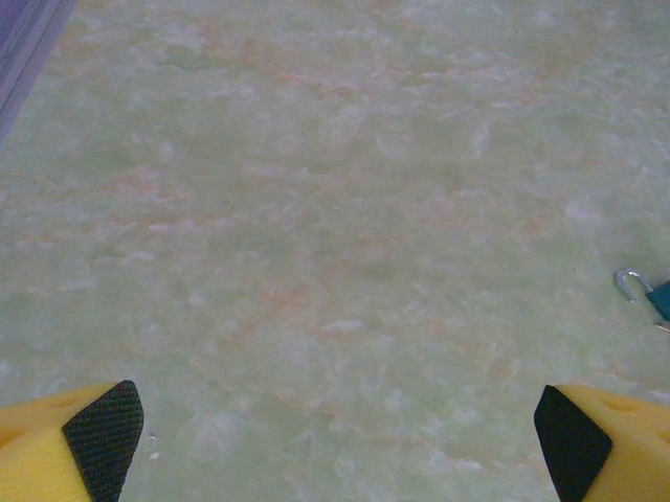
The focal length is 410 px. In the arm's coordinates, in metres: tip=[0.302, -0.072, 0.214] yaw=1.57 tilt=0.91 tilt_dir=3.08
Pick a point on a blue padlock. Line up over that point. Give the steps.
Blue padlock: at (661, 298)
Where the gripper would land: (316, 407)
Error right in the picture ≈ 0.260 m
Error up in the picture ≈ 0.081 m
Picture right, in the arm's axes = (cos(yaw), sin(yaw)) = (cos(1.57), sin(1.57)) = (0.001, 1.000)
Picture up, in the arm's axes = (-sin(yaw), cos(yaw)) = (-1.000, 0.001)
Move = error right × picture right + error up × picture up = 0.260 × (0.001, 1.000) + 0.081 × (-1.000, 0.001) = (-0.081, 0.260) m
Target = tip + move = (0.302, -0.072) + (-0.081, 0.260) = (0.221, 0.188) m
Length of the move = √((-0.081)² + 0.260²) = 0.272 m
Already lined up (within 0.02 m)? 0.272 ≥ 0.02, so no
